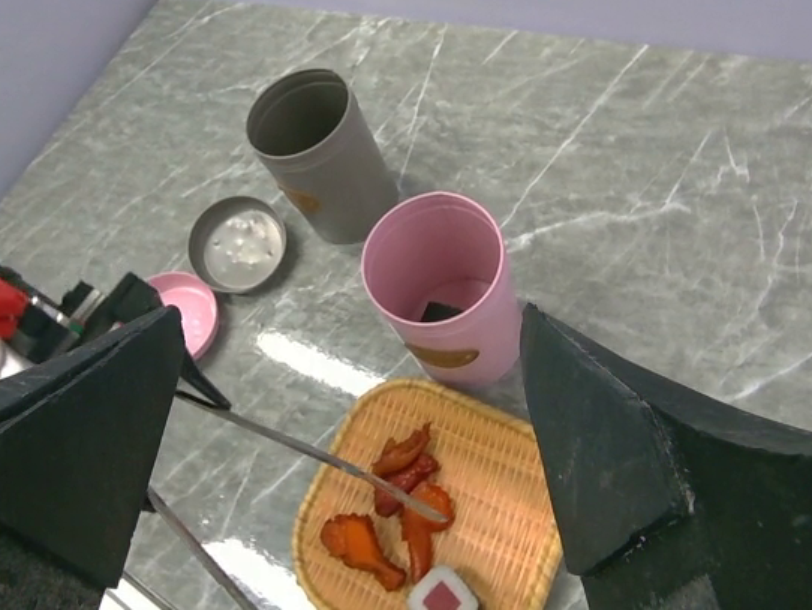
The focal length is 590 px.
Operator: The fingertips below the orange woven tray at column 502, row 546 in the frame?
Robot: No.
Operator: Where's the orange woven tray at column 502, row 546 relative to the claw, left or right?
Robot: Right.
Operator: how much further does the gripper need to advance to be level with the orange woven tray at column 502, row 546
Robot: 1.2 inches.
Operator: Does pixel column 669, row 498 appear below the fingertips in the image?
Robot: Yes.
